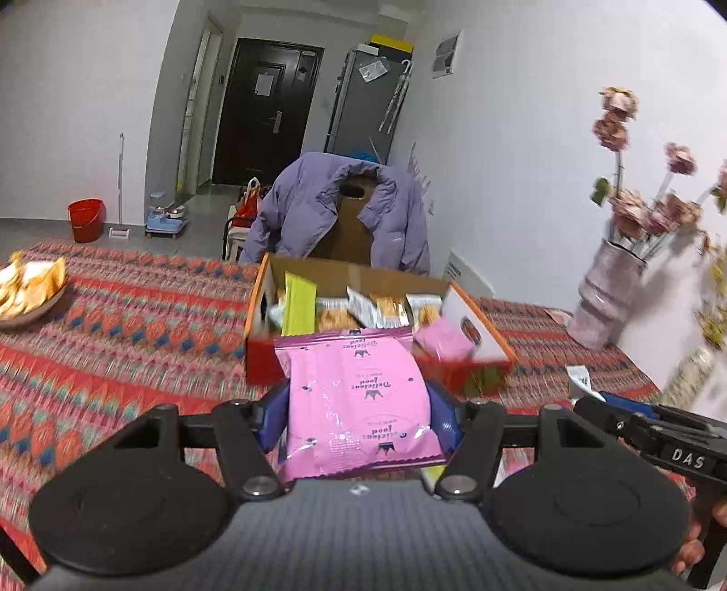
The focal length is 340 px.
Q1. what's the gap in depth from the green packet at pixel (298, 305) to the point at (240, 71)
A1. 121.0 in.

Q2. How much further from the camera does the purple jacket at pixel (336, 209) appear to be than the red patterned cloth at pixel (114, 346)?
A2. 33.6 in.

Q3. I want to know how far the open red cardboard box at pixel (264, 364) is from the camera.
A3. 13.4 in.

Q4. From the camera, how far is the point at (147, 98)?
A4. 71.4 in.

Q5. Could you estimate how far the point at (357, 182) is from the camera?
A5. 46.9 in.

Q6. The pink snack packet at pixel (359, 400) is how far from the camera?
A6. 5.1 in.

